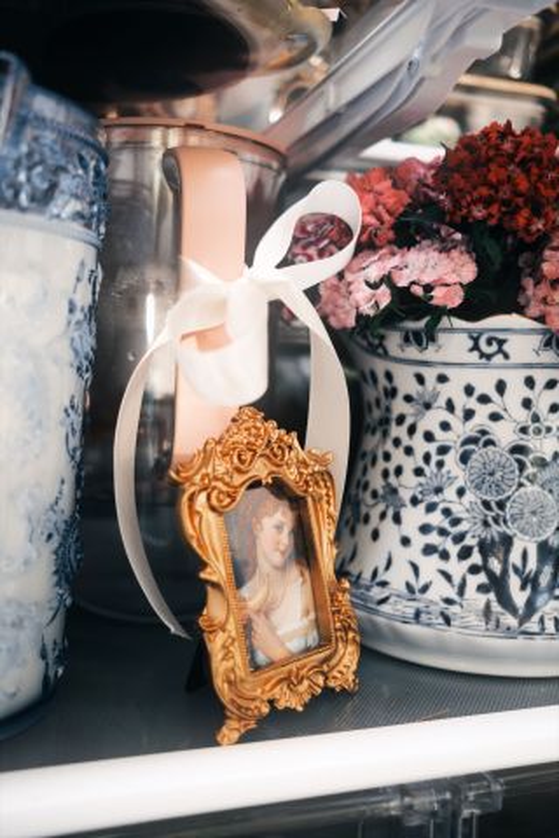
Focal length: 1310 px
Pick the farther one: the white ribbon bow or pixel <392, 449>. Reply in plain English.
pixel <392, 449>
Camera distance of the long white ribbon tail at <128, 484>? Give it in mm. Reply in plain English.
It's about 489 millimetres away.
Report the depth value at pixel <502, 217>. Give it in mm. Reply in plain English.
533 millimetres or so.
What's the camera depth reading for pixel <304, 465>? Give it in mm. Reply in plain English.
About 512 millimetres.
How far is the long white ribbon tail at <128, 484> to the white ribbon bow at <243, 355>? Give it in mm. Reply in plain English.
Roughly 67 millimetres.
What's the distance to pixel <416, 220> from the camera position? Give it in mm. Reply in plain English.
It's about 546 millimetres away.
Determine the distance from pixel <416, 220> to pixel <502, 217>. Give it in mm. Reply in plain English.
36 millimetres or so.
